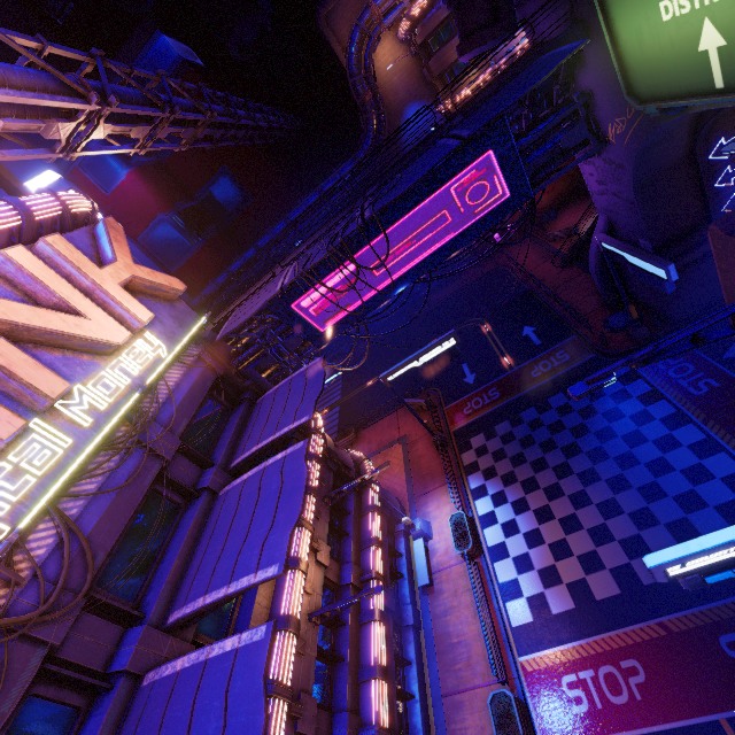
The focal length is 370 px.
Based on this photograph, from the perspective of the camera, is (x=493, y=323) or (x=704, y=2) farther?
(x=493, y=323)

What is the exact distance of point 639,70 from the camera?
1195 centimetres

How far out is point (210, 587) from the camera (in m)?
8.84

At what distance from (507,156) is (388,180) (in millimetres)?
5395

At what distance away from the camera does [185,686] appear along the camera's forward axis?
23.3 ft

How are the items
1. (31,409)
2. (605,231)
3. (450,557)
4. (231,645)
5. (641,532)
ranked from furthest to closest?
(605,231) > (450,557) > (641,532) > (31,409) > (231,645)

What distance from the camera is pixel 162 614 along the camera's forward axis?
933 cm

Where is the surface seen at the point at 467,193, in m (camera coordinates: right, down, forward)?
(4.76, -8.23, 17.39)

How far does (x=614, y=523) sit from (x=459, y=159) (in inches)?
684

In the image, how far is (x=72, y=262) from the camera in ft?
35.0

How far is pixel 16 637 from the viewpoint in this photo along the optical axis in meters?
7.11

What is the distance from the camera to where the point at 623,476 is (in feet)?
56.4

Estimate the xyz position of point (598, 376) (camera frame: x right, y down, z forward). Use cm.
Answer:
(383, 14, 609)

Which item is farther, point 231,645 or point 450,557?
point 450,557

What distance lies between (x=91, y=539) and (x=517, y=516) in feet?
59.1

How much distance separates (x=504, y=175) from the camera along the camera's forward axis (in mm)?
17094

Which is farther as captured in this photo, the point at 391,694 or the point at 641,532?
the point at 641,532

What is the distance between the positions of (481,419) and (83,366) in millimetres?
22182

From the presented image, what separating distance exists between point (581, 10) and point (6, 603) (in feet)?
78.8

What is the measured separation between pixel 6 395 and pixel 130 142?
49.8m

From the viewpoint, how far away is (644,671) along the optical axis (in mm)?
12516

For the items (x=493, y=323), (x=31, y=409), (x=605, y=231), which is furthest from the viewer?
(x=493, y=323)

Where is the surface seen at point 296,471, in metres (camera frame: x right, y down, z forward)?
(-1.96, 2.89, 10.21)
